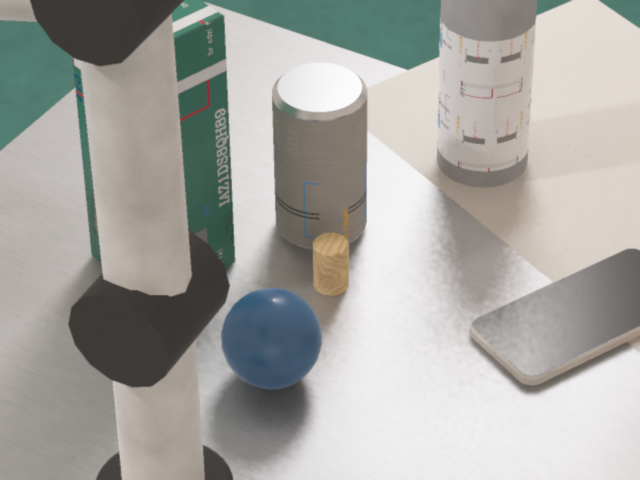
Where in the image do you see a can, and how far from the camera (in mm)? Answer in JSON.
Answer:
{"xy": [320, 153], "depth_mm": 1558}

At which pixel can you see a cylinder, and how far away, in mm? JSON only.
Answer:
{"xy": [331, 264], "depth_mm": 1560}

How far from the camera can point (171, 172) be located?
122.2cm

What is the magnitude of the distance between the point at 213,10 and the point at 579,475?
15.04 inches

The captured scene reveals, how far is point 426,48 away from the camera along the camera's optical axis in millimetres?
3381

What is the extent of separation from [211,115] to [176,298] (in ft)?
0.883

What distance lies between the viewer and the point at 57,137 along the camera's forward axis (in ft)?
5.660

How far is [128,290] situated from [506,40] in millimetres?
440

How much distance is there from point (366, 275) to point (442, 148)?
0.438 ft

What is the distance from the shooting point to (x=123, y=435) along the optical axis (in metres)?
1.346

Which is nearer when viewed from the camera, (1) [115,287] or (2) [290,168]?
(1) [115,287]

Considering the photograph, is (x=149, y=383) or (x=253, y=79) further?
(x=253, y=79)

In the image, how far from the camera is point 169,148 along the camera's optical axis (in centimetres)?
121.1

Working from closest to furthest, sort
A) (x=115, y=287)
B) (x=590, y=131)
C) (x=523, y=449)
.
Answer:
(x=115, y=287) < (x=523, y=449) < (x=590, y=131)

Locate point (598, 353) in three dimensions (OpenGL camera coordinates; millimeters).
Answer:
(187, -76, -1524)

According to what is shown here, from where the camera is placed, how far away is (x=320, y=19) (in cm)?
344.4

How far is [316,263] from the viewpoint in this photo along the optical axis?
5.139 ft

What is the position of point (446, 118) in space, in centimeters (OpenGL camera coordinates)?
(9.2, 8.8, -165.1)

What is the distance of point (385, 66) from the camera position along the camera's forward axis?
179.3 centimetres
